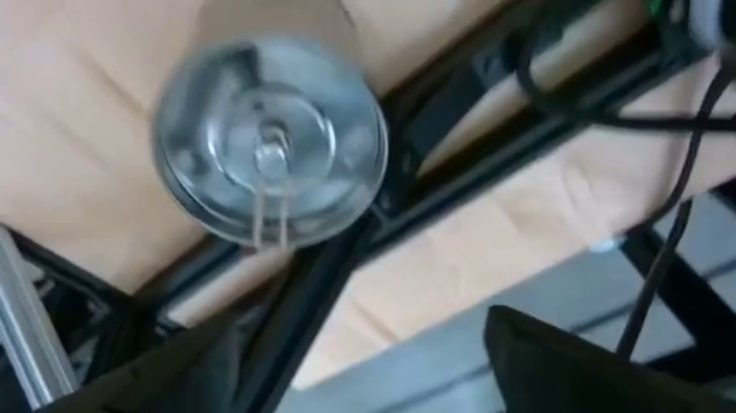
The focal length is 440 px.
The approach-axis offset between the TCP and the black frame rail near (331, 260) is 7 cm.
